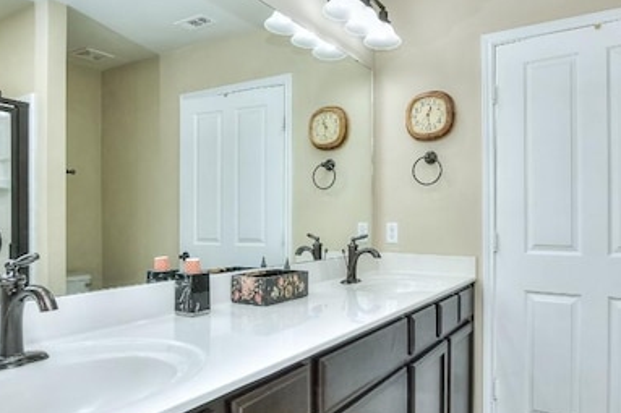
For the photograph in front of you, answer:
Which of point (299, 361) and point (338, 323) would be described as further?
point (338, 323)

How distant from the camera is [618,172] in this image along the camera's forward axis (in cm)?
210

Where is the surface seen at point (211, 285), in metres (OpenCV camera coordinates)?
(-0.35, 0.28, 1.72)

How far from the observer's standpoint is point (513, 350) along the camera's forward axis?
234 cm

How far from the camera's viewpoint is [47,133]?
1.29m

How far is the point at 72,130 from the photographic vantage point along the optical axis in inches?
53.4

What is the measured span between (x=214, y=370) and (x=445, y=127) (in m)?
1.88

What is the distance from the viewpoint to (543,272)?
226 cm

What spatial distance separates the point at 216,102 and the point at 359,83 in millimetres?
1057

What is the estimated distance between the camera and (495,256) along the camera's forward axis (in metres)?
2.38

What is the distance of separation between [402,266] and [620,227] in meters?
1.02

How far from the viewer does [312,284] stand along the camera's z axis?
229 cm

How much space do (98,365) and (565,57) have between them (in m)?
2.23

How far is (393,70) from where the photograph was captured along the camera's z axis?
2696mm

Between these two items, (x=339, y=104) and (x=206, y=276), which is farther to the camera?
(x=339, y=104)

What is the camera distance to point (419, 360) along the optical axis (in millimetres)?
1774

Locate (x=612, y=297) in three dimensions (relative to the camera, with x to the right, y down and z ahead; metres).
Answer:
(1.32, 0.40, 2.11)

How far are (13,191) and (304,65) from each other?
1.44 m

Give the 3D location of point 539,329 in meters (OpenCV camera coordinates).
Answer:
(1.08, 0.58, 2.28)

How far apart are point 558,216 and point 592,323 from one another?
495mm

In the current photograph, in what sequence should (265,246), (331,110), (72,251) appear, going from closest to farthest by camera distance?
1. (72,251)
2. (265,246)
3. (331,110)

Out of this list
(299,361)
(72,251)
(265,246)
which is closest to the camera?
(299,361)

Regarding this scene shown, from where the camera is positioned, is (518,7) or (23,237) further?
(518,7)
